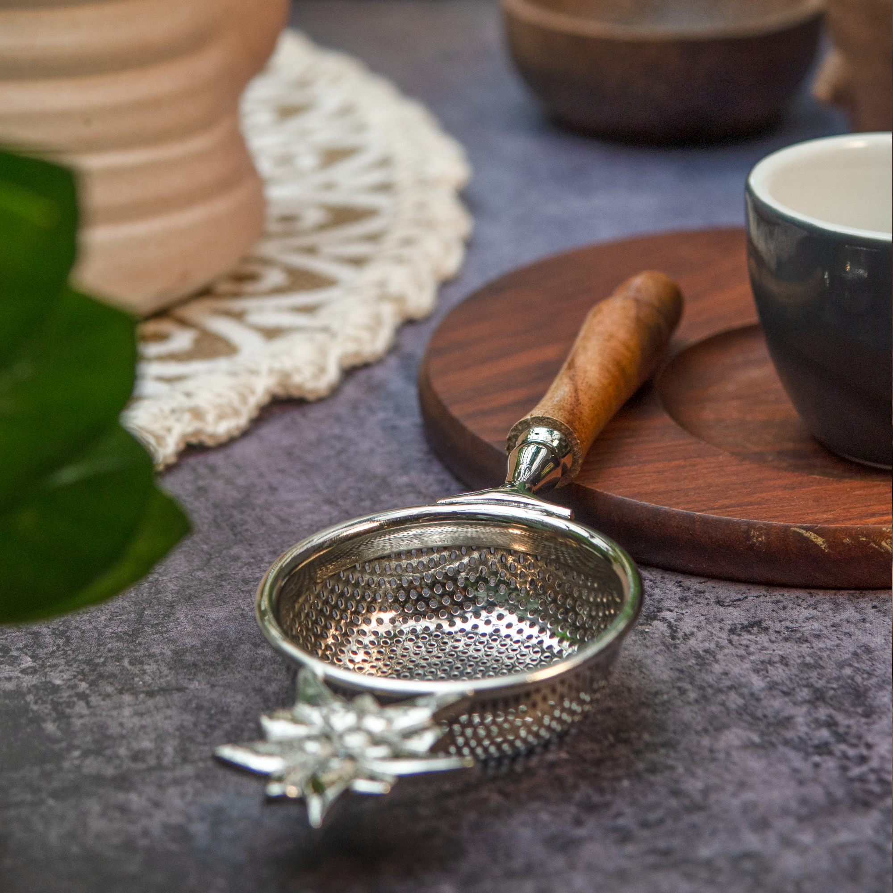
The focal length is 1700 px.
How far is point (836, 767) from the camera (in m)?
0.302
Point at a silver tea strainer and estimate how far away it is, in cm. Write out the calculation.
Location: (461, 598)
Endpoints: (295, 794), (679, 294)
Span in the image = sqrt((679 - 295)^2 + (794 - 294)^2) = 630 px
Actual span: about 12.3 cm
Depth = focal length * actual span / span in the image = 1700 * 12.3 / 630 = 33.2 cm
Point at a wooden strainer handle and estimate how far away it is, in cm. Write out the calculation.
Location: (606, 362)
Endpoints: (511, 448), (669, 278)
Span in the image = sqrt((669 - 511)^2 + (448 - 278)^2) = 232 px
Actual span: about 5.2 cm
Depth = focal length * actual span / span in the image = 1700 * 5.2 / 232 = 38.1 cm
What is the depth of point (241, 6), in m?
0.481
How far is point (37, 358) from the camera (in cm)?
24.9
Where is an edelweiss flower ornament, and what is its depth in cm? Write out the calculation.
Location: (341, 745)
Endpoints: (216, 754), (441, 733)
Span in the image = sqrt((441 - 216)^2 + (754 - 733)^2) = 226 px
Actual span: about 3.7 cm
Depth = focal length * actual span / span in the image = 1700 * 3.7 / 226 = 27.8 cm
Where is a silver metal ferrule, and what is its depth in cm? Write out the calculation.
Location: (538, 461)
Endpoints: (512, 488), (563, 435)
Span in the image = sqrt((563 - 512)^2 + (488 - 435)^2) = 74 px
Actual span: about 1.5 cm
Depth = focal length * actual span / span in the image = 1700 * 1.5 / 74 = 34.5 cm
